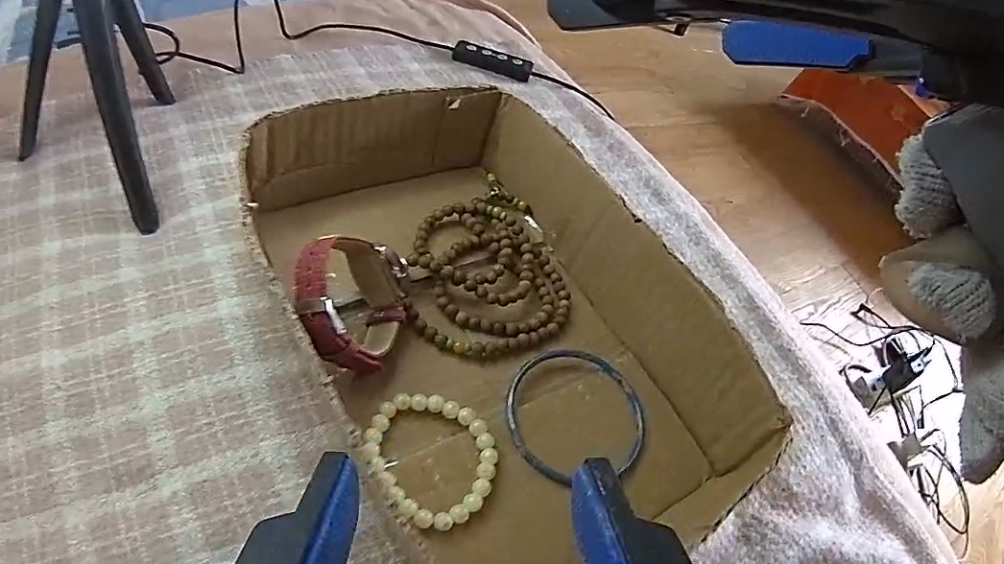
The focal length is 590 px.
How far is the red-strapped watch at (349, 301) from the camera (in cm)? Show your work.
Actual size ≈ 5.9 cm
Opposite edges: (347, 367), (352, 238)
Size in pixels = sqrt((352 - 347)^2 + (367 - 238)^2) = 129 px
Depth = focal length * actual size / size in pixels = 590 * 5.9 / 129 = 27.0 cm
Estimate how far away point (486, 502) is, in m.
0.242
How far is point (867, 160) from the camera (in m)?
1.273
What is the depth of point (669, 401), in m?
0.293
